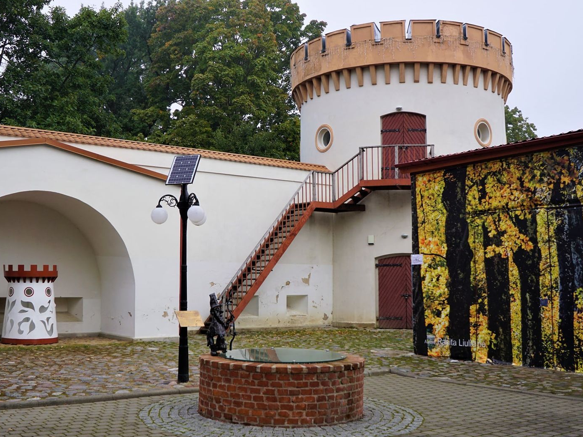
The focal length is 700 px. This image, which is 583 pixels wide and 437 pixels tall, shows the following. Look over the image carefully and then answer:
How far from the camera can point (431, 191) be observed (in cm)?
1484

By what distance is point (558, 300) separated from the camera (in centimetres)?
1248

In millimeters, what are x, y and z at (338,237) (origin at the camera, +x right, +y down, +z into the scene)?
(1460, 594, 21628)

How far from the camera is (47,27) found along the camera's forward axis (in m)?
27.8

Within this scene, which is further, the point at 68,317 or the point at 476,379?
the point at 68,317

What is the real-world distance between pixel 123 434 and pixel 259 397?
1.55 m

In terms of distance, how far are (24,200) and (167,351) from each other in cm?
571

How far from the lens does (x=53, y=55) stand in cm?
2837

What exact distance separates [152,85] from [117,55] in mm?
3745

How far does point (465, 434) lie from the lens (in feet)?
25.2

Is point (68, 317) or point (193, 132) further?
point (193, 132)

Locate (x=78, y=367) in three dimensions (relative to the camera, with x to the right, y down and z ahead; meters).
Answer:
(-3.72, 2.60, 12.16)

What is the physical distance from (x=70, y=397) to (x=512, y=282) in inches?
323

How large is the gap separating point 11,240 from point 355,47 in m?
12.0

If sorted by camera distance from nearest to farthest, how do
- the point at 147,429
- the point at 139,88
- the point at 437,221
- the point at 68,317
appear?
the point at 147,429 → the point at 437,221 → the point at 68,317 → the point at 139,88

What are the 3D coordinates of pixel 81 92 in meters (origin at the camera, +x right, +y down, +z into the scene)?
(-8.40, -5.05, 27.88)

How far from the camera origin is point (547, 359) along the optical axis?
497 inches

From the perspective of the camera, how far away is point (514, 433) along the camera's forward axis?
25.3 ft

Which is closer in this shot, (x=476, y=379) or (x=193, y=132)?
(x=476, y=379)

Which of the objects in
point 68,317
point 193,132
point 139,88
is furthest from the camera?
point 139,88

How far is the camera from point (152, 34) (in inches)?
1445

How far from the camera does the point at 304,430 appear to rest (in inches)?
305

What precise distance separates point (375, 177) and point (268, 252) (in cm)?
437
